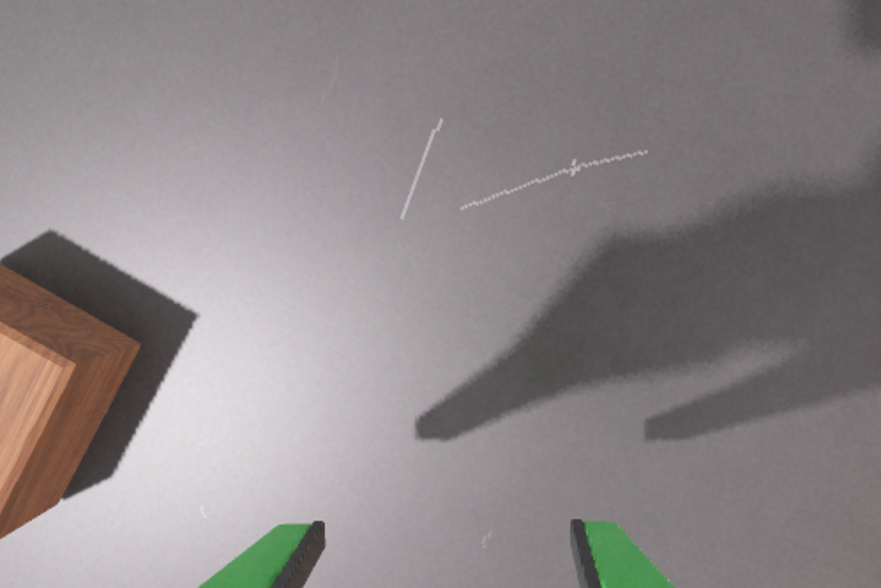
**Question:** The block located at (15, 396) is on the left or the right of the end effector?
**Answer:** That's left.

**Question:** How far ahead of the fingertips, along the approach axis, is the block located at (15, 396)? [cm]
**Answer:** That'd be 1.1 cm.

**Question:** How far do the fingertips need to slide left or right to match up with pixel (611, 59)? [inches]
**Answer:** It's 1.4 in to the right.

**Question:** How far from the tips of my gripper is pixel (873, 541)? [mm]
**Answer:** Estimated at 114 mm.

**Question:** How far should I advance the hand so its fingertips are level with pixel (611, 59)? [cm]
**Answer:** Pixel (611, 59) is 3.9 cm ahead.

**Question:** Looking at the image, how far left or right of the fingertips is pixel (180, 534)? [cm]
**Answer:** It's 7.2 cm to the left.

